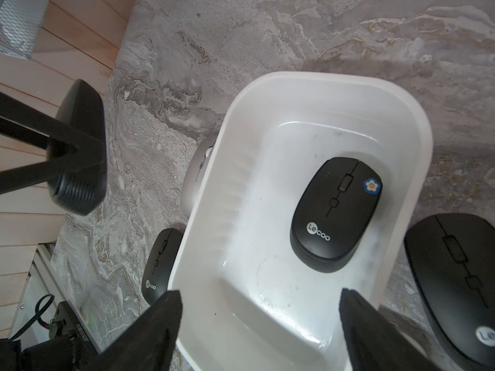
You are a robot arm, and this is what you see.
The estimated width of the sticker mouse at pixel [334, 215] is 5.7 cm.
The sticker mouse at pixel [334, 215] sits 17.1 cm from the camera.
